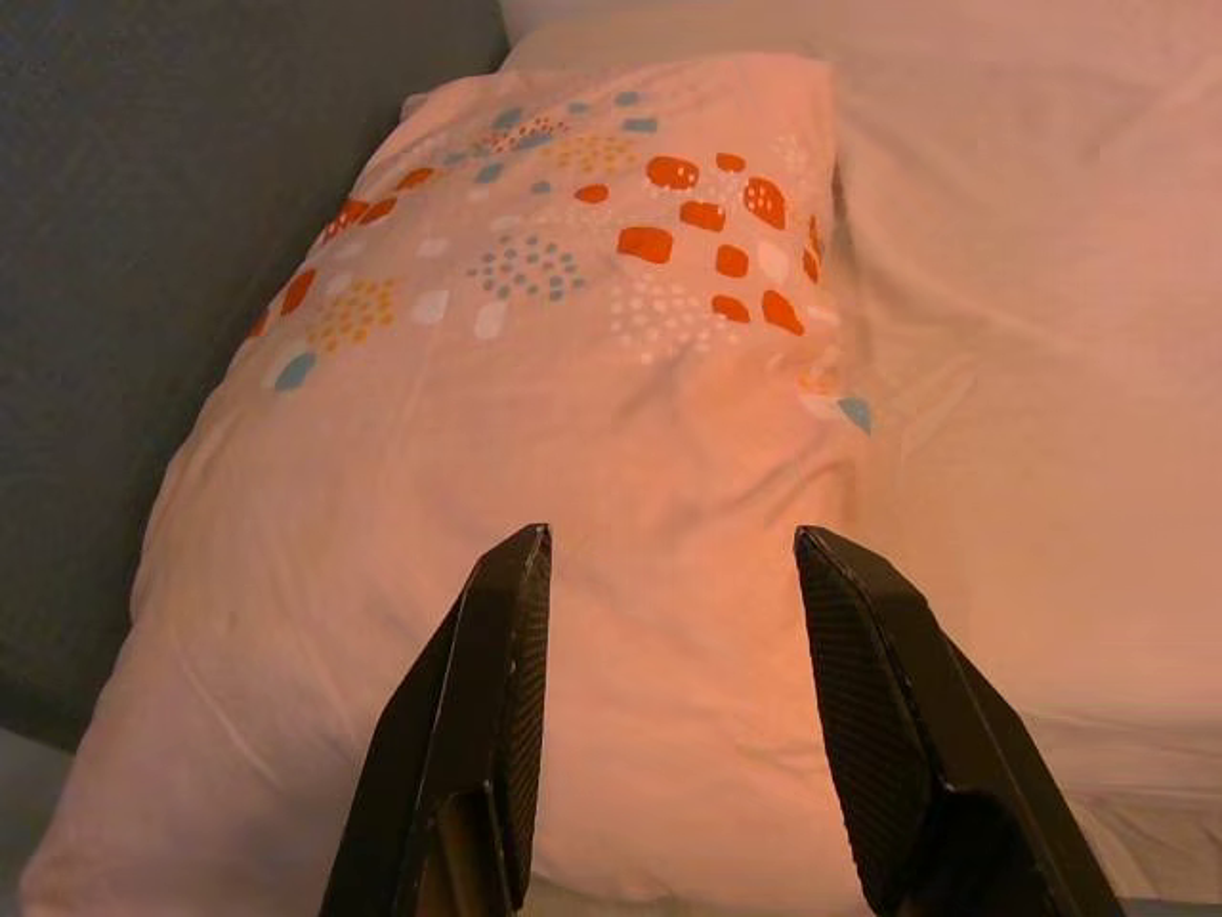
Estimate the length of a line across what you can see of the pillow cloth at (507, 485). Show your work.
Real span ≈ 33.7 cm
Edge pixels: (165, 486), (851, 485)
Span in pixels = √((851 − 165)² + (486 − 485)²) = 686 px
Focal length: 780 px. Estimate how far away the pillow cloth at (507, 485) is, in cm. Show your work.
Distance from the camera = focal length × real span ÷ span in pixels = 780 × 33.7 ÷ 686 = 38.3 cm
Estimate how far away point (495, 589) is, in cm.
9.3
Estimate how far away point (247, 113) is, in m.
0.49
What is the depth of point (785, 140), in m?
0.54
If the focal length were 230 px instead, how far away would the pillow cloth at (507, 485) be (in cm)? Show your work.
Distance from the camera = focal length × real span ÷ span in pixels = 230 × 33.7 ÷ 686 = 11.3 cm
